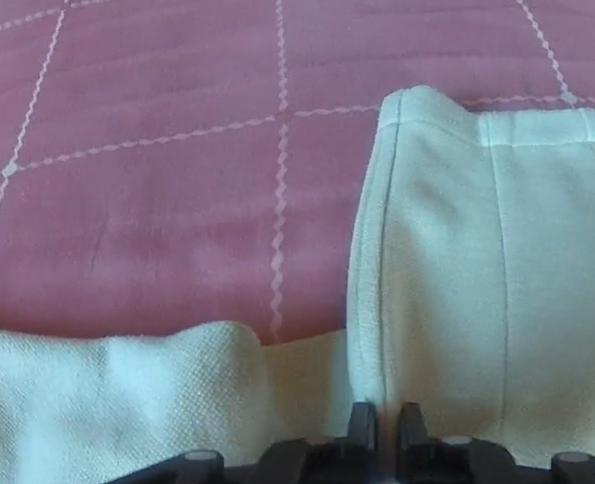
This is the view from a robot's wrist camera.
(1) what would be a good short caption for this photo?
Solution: gripper reaching for a pale garment
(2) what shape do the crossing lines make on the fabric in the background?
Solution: large four-sided checks
(3) Tell me the distance from the camera to the point at (x=369, y=259). (in cm)
Solution: 15.5
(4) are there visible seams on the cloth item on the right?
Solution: yes, there are
(5) how far away is the point at (x=179, y=48) from the camera in this shot
(in cm)
Solution: 28.6
